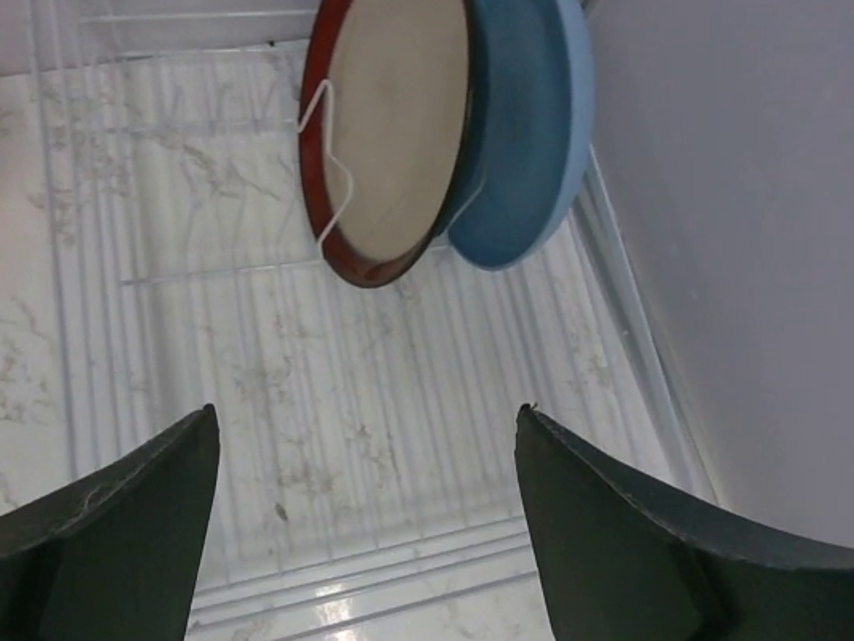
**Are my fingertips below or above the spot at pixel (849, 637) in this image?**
Above

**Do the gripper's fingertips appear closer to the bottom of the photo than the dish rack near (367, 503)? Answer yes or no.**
No

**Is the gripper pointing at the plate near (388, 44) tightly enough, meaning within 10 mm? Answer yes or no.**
No

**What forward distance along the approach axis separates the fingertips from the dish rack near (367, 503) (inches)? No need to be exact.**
4 in

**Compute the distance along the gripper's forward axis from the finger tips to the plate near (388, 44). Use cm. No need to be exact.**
27 cm

